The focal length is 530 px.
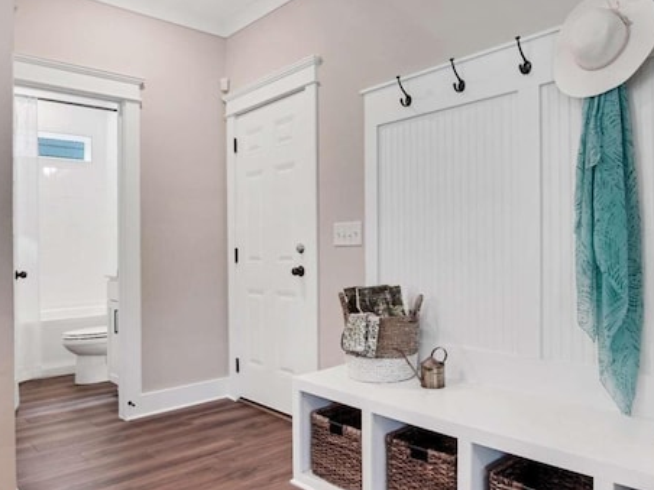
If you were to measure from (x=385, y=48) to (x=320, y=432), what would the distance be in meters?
1.78

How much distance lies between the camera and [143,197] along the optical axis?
3.35 metres

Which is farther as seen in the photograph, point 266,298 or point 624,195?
point 266,298

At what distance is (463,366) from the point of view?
7.13 ft

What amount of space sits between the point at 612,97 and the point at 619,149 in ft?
0.58

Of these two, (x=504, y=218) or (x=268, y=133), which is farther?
(x=268, y=133)

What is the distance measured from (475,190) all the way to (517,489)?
113cm

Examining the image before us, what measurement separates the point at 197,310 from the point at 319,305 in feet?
3.39

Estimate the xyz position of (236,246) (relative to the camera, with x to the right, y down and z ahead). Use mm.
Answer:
(-605, 11, 3619)

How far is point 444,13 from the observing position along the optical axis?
2280 millimetres

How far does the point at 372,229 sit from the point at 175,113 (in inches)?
65.9

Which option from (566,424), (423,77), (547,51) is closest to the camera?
(566,424)

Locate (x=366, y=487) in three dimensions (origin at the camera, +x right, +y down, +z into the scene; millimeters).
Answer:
(149, 906, 1963)

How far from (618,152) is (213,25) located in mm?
2837

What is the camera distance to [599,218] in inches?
65.9

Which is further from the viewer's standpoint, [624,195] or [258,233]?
[258,233]

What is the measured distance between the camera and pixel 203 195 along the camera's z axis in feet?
11.8

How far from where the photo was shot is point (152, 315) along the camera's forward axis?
3367mm

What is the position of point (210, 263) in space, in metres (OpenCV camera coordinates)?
(-0.78, 0.13, 3.62)

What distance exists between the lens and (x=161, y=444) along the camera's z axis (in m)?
2.79

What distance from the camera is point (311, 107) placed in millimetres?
2960

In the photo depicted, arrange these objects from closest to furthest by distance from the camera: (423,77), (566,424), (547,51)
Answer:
(566,424)
(547,51)
(423,77)

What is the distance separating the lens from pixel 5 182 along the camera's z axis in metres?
1.93
